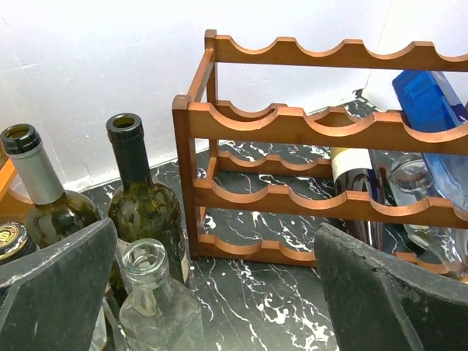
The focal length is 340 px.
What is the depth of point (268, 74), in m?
0.74
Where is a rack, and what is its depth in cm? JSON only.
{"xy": [210, 119], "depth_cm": 35.0}
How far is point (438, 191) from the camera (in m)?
0.42
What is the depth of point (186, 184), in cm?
41.3
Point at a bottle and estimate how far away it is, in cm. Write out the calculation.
Location: (161, 310)
Endpoints: (120, 311), (197, 302)
Apparent span = √((197 - 120)² + (311 - 302)²) = 78 px
Actual span ≈ 5.9 cm
Depth = focal length × actual span / apparent span = 340 × 5.9 / 78 = 25.7 cm
